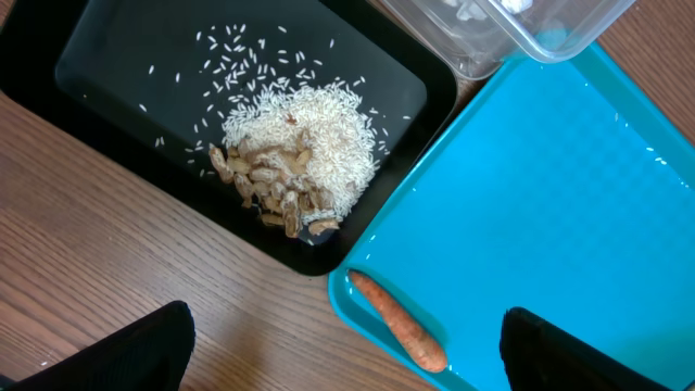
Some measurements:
On which side of the carrot, right or left as the camera sees it, should a brace go so it doesn't tip when the gripper pushes it sideways?
right
Relative to the gripper in the camera image, which side does the carrot leave unoccupied, right or left?
left
